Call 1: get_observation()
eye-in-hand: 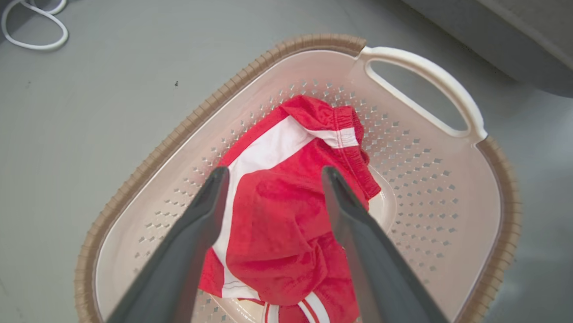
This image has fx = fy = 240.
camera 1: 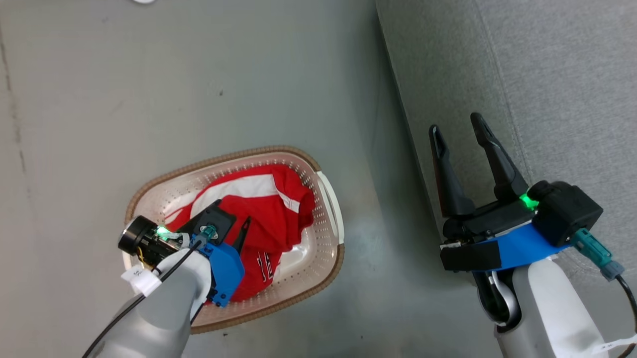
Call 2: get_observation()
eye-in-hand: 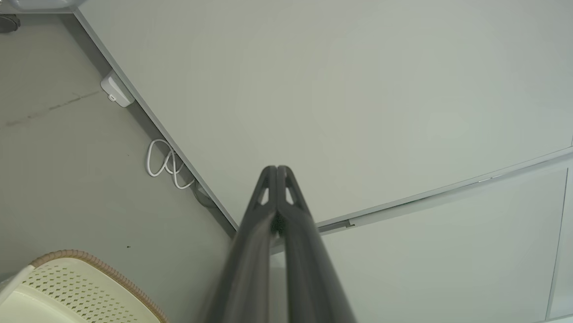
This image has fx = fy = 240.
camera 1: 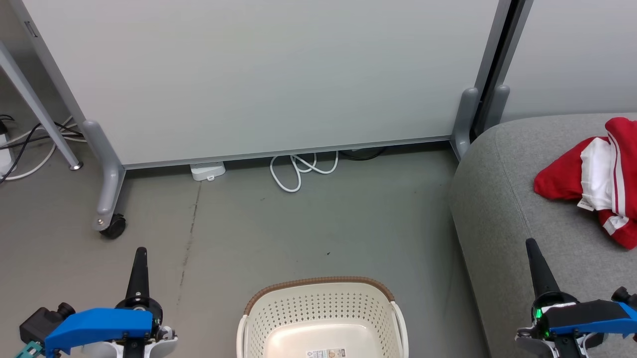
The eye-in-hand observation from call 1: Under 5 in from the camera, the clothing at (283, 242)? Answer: No
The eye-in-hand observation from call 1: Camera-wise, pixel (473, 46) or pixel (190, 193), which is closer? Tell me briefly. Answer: Pixel (190, 193) is the nearer one.
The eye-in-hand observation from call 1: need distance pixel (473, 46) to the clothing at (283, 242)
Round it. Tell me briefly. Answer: I get 14 in.
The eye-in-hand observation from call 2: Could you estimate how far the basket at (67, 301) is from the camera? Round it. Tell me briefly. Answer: That's 16 in.
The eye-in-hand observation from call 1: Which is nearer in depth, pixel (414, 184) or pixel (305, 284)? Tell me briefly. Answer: Closer: pixel (305, 284)
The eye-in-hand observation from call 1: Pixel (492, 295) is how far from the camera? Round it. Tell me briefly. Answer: About 6 in.
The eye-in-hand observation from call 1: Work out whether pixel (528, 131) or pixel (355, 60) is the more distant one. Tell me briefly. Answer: My answer is pixel (528, 131).
